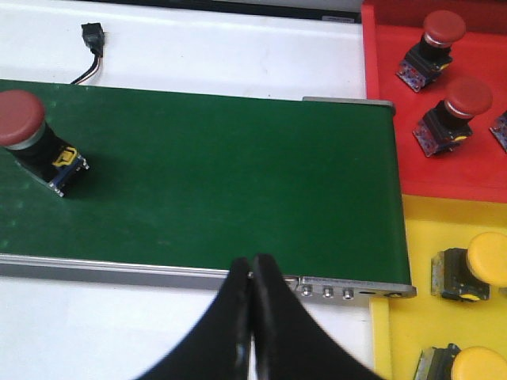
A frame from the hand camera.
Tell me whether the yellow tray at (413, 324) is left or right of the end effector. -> Right, judging by the image.
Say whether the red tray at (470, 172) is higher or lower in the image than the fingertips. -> The red tray at (470, 172) is higher in the image.
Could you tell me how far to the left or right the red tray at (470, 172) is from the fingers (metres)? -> About 0.207m to the right.
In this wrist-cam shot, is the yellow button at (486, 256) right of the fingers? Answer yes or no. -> yes
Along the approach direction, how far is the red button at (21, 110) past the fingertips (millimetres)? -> Something like 133mm.
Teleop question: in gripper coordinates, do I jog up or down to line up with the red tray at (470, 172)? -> The gripper should go down.
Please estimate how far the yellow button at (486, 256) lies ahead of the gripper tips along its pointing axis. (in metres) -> 0.134m along the approach axis.
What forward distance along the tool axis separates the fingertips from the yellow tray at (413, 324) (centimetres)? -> Still 16.0cm.
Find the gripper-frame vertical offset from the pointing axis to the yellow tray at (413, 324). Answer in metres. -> You'd move 0.149m down.
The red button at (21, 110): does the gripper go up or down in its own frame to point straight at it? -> Shift up.
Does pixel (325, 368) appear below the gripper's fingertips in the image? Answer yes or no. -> Yes.
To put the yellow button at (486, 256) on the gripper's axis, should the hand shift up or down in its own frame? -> You'd move down.
